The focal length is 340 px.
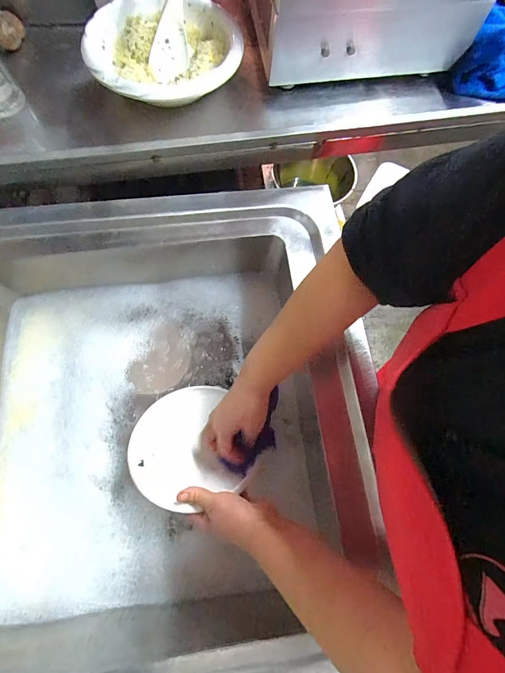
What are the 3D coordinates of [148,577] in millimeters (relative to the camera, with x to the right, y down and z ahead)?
(-156, 353, 540)

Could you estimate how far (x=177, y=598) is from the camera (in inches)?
20.82

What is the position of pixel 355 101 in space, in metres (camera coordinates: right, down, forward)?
(0.179, -0.411, 0.554)

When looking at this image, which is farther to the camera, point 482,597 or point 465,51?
point 465,51

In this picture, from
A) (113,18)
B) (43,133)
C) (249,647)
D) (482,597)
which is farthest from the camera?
(43,133)

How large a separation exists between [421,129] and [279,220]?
0.914ft

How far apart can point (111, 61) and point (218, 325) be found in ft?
1.536

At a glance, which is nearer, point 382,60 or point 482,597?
point 482,597

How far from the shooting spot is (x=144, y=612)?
0.508 metres

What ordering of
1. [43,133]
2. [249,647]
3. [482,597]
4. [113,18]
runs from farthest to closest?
1. [43,133]
2. [113,18]
3. [249,647]
4. [482,597]

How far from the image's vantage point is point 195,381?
0.622 meters

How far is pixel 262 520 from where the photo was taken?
425mm

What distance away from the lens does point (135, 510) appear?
0.562 metres

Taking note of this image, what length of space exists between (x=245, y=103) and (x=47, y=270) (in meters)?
0.435

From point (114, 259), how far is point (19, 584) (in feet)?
1.620

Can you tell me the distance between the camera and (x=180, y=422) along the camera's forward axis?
0.558 m

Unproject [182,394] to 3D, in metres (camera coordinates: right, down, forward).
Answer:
(-0.122, 0.094, 0.594)

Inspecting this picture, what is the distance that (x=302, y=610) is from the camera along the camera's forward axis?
0.359m

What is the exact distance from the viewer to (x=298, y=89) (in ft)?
1.744

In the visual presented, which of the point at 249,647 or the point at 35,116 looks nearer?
the point at 249,647

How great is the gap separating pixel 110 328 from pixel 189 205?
275 mm

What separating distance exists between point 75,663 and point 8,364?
438 mm

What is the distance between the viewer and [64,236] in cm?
50.2
